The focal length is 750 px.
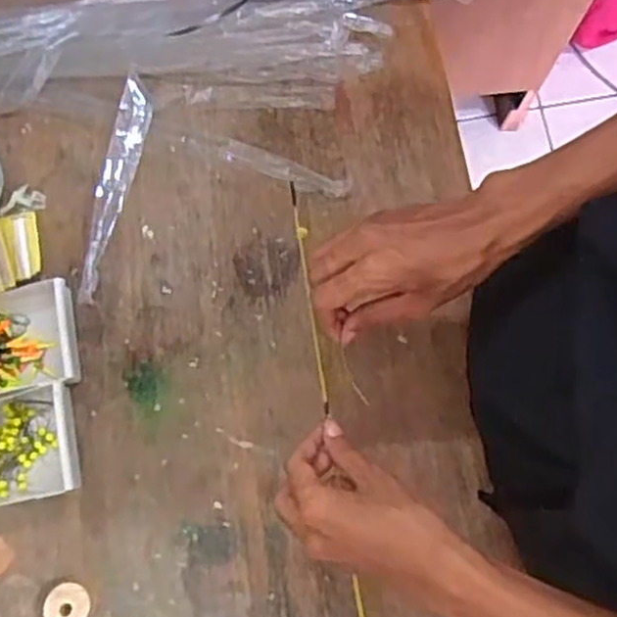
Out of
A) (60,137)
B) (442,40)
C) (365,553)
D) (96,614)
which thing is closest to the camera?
(365,553)

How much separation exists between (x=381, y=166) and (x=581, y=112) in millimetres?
900

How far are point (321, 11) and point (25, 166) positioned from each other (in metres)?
0.299

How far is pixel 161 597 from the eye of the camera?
616 mm

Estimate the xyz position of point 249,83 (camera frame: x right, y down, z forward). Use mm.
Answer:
(-54, -204, 667)

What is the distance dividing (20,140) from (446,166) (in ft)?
1.254

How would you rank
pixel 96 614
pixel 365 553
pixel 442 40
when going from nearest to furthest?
pixel 365 553 → pixel 96 614 → pixel 442 40

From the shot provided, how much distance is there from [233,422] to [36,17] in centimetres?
37.7

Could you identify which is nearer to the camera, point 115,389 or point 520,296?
point 520,296

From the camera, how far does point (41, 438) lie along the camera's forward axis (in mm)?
632

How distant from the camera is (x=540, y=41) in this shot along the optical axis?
1.049 metres

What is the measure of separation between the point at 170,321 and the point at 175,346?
2.1 cm

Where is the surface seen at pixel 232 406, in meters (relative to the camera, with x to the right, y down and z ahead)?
(-0.061, 0.078, 0.633)

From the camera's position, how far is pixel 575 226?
47.4 centimetres

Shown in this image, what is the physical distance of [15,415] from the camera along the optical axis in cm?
63.8

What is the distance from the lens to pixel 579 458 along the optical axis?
42.5 centimetres

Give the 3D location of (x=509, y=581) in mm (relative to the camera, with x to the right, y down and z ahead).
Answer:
(118, 157, 454)

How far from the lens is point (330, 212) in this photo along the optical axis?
655 millimetres

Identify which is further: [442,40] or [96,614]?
[442,40]

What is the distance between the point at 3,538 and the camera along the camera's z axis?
2.023 feet

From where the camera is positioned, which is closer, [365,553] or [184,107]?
[365,553]

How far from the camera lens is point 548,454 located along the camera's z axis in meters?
0.457

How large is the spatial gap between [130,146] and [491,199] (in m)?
0.326
